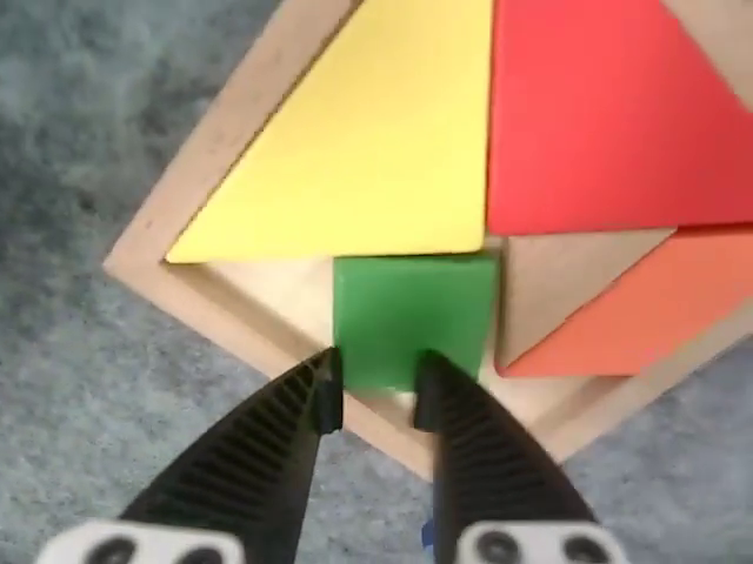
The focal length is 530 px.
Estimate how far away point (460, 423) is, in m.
0.100
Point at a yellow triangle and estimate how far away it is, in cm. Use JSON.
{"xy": [377, 154], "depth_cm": 10.6}
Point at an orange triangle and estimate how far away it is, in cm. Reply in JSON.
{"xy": [635, 319], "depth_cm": 12.1}
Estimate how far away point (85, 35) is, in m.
0.104
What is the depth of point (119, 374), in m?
0.139
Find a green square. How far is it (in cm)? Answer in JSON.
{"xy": [412, 310], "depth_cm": 11.9}
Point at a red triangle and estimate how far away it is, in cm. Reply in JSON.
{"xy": [600, 118], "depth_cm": 10.1}
